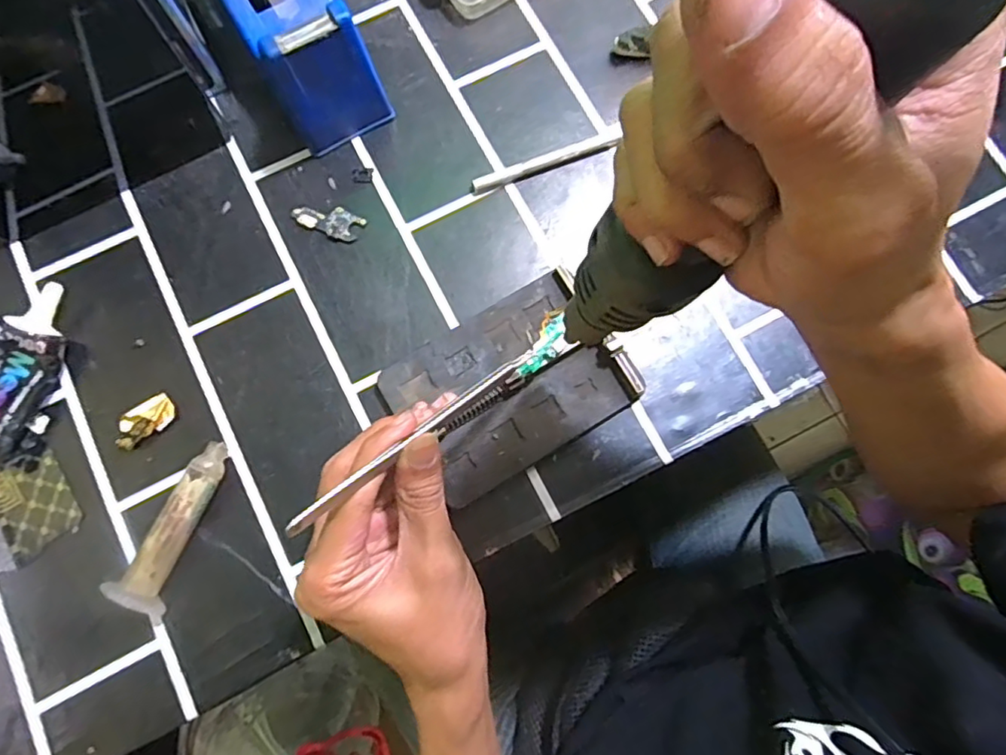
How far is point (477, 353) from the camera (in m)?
0.32
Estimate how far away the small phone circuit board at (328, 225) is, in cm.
35.5
